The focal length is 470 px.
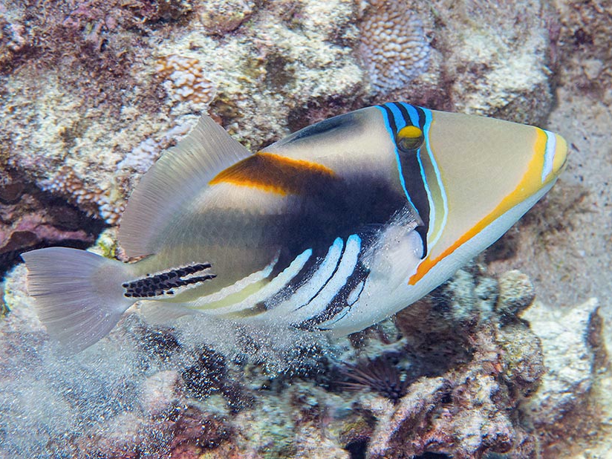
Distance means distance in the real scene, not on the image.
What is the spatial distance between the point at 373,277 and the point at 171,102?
58.7 inches

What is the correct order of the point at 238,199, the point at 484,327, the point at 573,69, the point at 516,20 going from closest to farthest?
the point at 238,199 → the point at 484,327 → the point at 516,20 → the point at 573,69

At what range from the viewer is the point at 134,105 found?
99.2 inches

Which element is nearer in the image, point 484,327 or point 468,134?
point 468,134

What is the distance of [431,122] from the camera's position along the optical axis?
154cm

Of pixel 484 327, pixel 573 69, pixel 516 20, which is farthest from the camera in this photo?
pixel 573 69

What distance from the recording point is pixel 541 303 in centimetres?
352

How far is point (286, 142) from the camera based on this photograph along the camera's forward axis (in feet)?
5.07

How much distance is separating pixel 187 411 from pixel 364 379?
2.90 ft

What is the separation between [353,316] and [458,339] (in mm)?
938

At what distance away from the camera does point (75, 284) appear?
1.60 m

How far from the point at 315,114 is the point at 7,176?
1.77m

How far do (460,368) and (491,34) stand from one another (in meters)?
2.32

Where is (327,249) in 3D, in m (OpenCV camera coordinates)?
(0.07, 0.07, 1.56)

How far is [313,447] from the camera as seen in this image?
2.23 meters

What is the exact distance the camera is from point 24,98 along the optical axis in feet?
8.66

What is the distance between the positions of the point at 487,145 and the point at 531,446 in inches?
79.6

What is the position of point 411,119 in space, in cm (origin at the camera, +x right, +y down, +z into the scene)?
(35, -36, 154)

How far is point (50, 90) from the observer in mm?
2636

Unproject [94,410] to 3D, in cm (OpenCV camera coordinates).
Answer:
(-99, 85, 224)

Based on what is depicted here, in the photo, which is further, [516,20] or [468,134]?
[516,20]

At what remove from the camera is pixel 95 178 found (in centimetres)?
258

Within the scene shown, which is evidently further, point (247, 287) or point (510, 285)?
point (510, 285)
